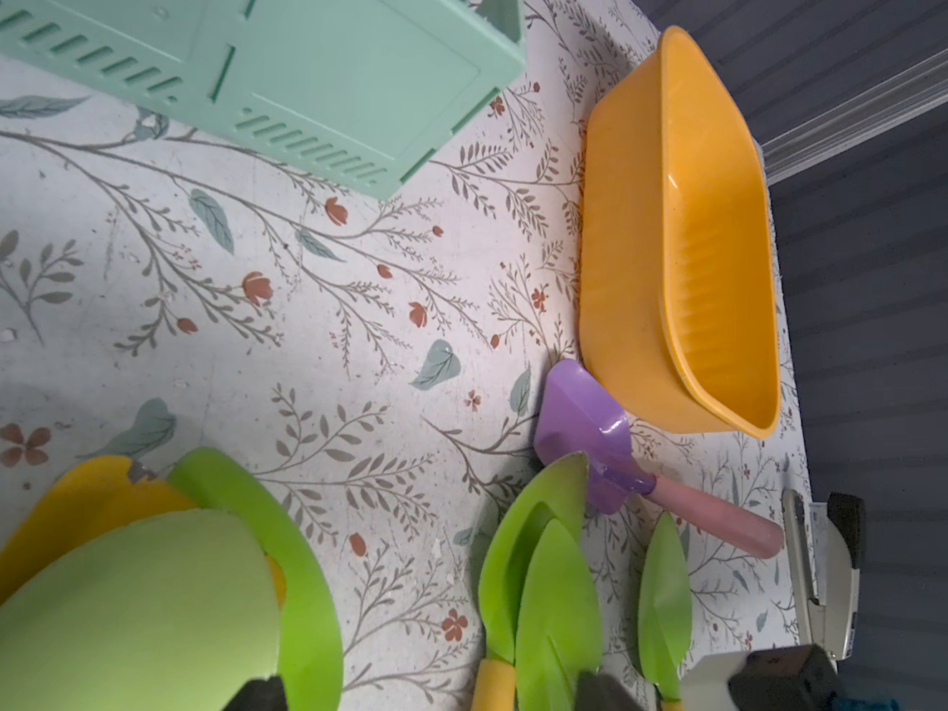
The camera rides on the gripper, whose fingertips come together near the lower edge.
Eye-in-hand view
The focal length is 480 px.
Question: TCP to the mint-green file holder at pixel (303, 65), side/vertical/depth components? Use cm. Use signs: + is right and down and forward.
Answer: (-3.8, -11.5, 12.2)

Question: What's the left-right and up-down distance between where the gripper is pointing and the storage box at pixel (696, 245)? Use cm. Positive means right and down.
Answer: (23.3, -3.3)

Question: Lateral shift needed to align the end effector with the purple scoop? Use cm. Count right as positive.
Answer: 9.7

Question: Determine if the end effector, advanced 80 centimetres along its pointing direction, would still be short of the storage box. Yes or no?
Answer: no

